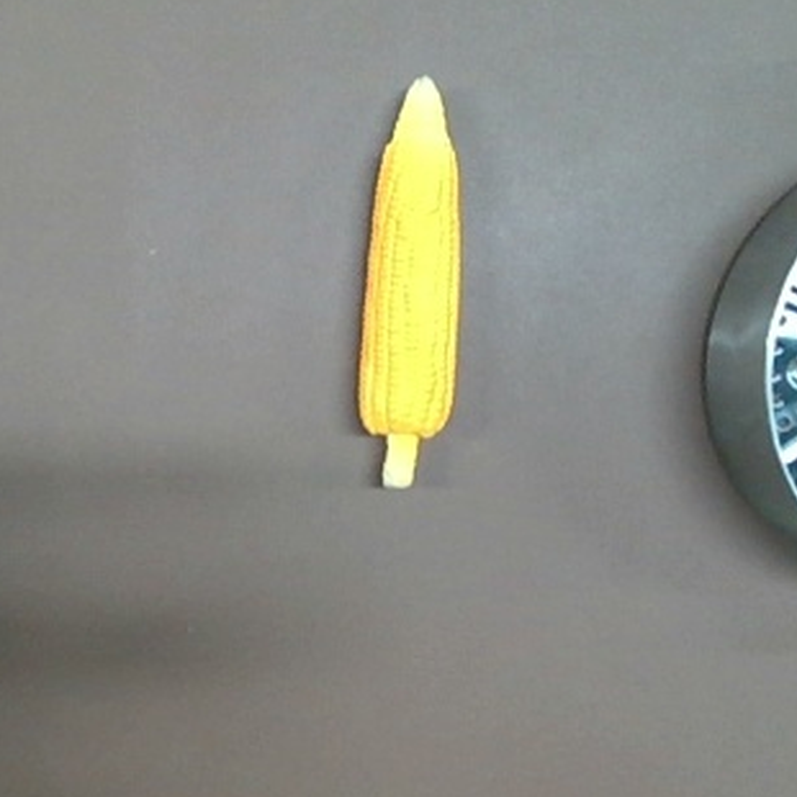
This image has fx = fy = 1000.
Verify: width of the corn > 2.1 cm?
Yes.
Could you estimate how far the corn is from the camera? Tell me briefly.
51.0 cm from the camera.
